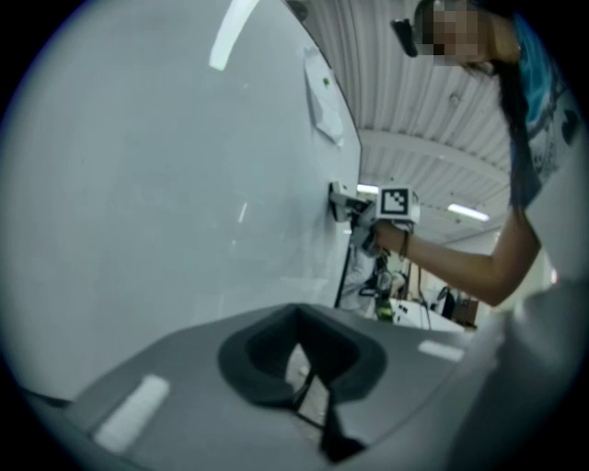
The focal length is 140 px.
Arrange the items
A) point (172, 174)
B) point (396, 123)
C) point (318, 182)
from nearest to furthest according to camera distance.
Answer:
point (172, 174) < point (318, 182) < point (396, 123)

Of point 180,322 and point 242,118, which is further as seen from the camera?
point 242,118

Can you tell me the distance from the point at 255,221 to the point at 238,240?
3.6cm

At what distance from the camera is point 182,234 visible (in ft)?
0.385

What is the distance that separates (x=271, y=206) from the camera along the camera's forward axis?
213 mm

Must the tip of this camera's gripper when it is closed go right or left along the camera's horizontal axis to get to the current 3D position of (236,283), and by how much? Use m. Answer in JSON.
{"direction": "left", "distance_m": 0.093}

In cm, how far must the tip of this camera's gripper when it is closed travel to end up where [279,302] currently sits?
18.1

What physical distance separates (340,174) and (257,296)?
0.435 meters

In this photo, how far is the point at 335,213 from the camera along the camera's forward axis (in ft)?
1.209

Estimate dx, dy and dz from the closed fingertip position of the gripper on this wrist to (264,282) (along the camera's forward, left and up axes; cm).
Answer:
(11.3, 6.2, -2.7)

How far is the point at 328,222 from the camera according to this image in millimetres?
395

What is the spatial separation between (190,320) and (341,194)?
364 millimetres

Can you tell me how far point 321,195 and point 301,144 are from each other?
133 millimetres

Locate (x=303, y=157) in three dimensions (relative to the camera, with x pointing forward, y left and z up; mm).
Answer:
(258, -12, 156)

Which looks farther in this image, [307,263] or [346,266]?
[346,266]

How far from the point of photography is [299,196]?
0.267 metres

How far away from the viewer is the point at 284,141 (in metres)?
0.210

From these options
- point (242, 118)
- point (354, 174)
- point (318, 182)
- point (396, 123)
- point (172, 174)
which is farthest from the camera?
point (396, 123)

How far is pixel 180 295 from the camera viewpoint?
0.119 meters

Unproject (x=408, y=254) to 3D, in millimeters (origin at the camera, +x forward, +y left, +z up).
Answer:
(239, -227, -39)

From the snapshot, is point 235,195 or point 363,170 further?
point 363,170

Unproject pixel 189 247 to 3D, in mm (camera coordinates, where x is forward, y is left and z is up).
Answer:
(125, 113, -13)

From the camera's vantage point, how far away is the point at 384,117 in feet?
4.635

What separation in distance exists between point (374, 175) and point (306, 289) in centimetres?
337.5

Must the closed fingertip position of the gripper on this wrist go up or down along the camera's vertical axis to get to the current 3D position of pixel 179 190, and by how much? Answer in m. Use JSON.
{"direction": "up", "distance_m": 0.097}

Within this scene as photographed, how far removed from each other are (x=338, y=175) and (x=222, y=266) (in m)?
0.414

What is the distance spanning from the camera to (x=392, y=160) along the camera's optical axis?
217.2 cm
